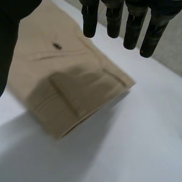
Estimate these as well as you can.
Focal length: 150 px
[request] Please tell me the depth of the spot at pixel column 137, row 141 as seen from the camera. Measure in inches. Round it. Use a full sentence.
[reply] From where the picture was taken, the spot at pixel column 137, row 141 is about 8 in away.
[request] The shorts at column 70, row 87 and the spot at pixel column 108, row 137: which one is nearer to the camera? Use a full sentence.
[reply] For the shorts at column 70, row 87 versus the spot at pixel column 108, row 137, closer to the camera is the spot at pixel column 108, row 137.
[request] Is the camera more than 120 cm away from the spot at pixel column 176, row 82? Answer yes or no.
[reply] No.
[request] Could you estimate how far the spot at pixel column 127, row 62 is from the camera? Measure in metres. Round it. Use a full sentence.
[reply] From the viewpoint of this photo, the spot at pixel column 127, row 62 is 0.43 m away.
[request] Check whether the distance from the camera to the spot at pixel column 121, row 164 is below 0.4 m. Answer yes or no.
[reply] Yes.
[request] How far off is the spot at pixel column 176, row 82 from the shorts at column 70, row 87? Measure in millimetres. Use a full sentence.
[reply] The spot at pixel column 176, row 82 lies at a distance from the shorts at column 70, row 87 of about 420 mm.
